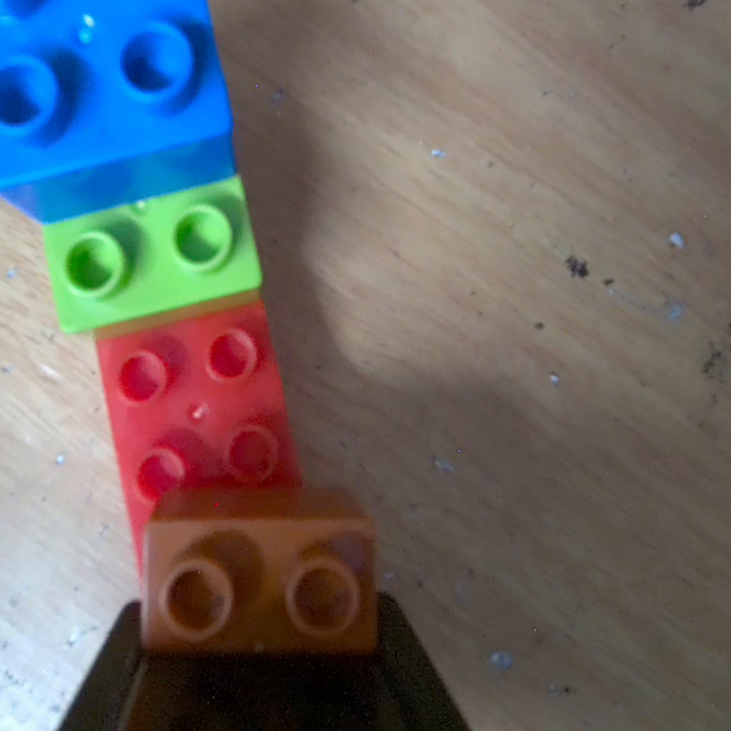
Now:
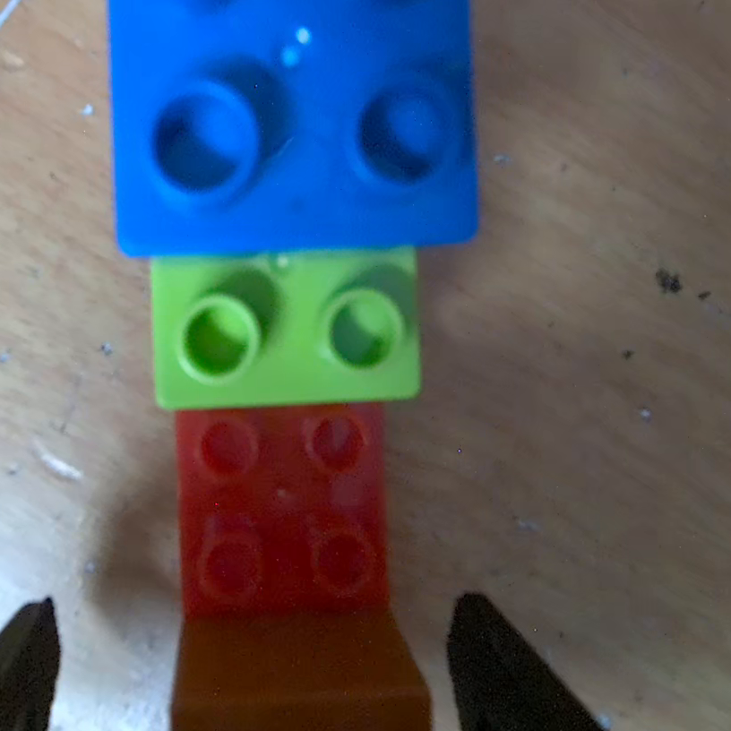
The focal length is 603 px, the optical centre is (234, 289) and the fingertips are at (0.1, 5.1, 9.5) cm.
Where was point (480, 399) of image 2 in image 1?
[408, 350]
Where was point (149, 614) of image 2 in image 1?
[105, 507]
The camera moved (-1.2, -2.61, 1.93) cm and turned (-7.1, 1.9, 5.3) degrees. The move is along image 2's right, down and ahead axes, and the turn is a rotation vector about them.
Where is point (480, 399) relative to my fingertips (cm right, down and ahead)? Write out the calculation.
In image 1: (408, 350)
Lens distortion: small
With the camera's turn undone = (408, 350) rotated by (7.1, -1.9, -5.3) degrees = (387, 260)
Disparity in y = 260 - 399 = -139 px
Pixels from centre = 260 - 289 = -29 px
Depth = (focal length · move down - pixels from centre · move ahead) / disparity = (603 · (-2.61) - (-29) · 1.93) / (-139) = (-1573.83 - (-55.97)) / (-139) = -1517.86 / (-139) = 10.9 cm
Right of the camera = (x - centre x) · depth / focal length = (480 - 234) · 10.9 / 603 = 4.4 cm
Down from the camera = (y - centre y) · depth / focal length = (399 - 289) · 10.9 / 603 = 2.0 cm
Offset = (right, down, depth) - fingertips = (4.4, 2.0, 10.9) - (0.1, 5.1, 9.5) = (4.3, -3.1, 1.4) cm
Between the fingers? no
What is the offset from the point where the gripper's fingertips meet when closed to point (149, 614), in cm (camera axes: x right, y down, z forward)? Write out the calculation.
In image 1: (105, 507)
Lens distortion: small
With the camera's turn undone = (105, 507) rotated by (7.1, -1.9, -5.3) degrees = (106, 438)
Disparity in y = 438 - 614 = -176 px
Pixels from centre = 438 - 289 = 149 px
Depth = (focal length · move down - pixels from centre · move ahead) / disparity = (603 · (-2.61) - 149 · 1.93) / (-176) = (-1573.83 - 287.57) / (-176) = -1861.4 / (-176) = 10.6 cm
Right of the camera ≈ -1.5 cm
Down from the camera ≈ 5.3 cm
Offset = (right, down, depth) - fingertips = (-1.5, 5.3, 10.6) - (0.1, 5.1, 9.5) = (-1.6, 0.2, 1.1) cm
Between the fingers? maybe
